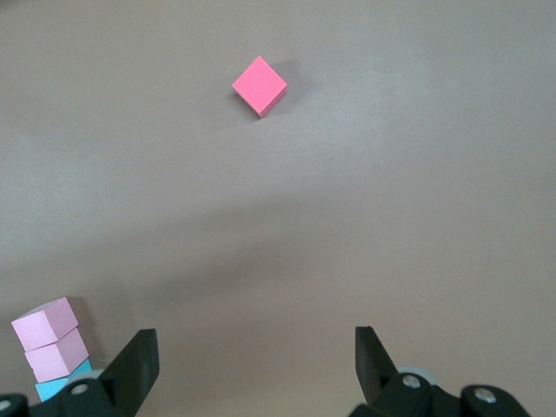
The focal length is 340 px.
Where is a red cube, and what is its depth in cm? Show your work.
Pixel: (260, 86)
Endpoints: (245, 71), (276, 103)
Apparent span = √((276 − 245)² + (103 − 71)²) = 45 px
True span ≈ 6.4 cm
Distance = focal length × true span ÷ apparent span = 340 × 6.4 ÷ 45 = 48.4 cm
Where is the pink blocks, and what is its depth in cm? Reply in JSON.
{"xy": [46, 323], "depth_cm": 55.4}
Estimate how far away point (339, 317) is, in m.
0.61
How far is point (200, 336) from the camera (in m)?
0.63
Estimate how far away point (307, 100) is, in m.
0.56
